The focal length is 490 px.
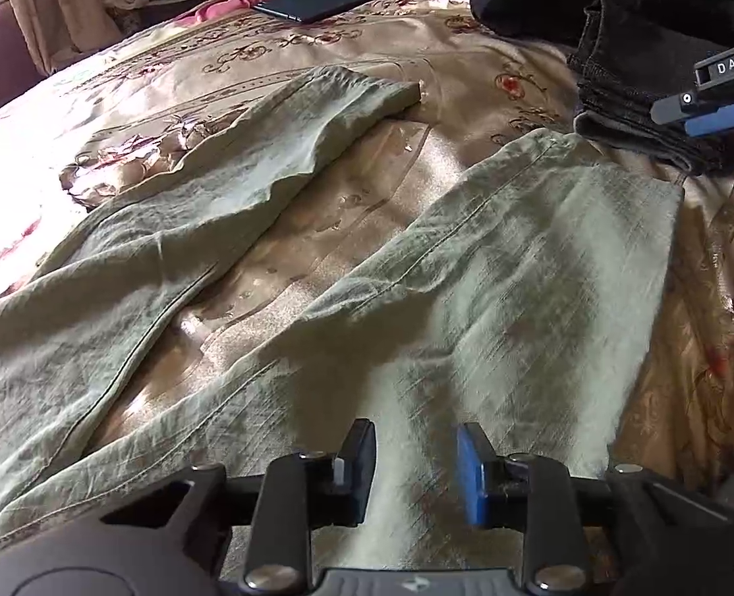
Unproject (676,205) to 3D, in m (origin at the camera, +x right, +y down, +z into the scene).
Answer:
(0.209, -0.066, 0.285)

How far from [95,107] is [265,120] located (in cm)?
34.6

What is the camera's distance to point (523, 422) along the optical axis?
198mm

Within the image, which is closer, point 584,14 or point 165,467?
point 165,467

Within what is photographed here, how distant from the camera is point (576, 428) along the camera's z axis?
0.641ft

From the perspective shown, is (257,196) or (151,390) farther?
(257,196)

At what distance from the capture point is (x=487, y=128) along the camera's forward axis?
38.0cm

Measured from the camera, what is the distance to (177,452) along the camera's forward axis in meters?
0.193

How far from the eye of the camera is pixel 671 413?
20.6cm

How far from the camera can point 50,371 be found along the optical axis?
24.1cm

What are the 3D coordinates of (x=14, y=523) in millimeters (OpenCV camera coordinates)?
(-155, 93, 155)

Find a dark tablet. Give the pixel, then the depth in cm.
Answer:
[313,2], 83.9 cm

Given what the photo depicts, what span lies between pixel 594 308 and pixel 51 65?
2.067 meters

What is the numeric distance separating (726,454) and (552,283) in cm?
13.8

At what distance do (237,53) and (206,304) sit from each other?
49.2 cm

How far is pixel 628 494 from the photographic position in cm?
7.7

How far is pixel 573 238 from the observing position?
27.1cm
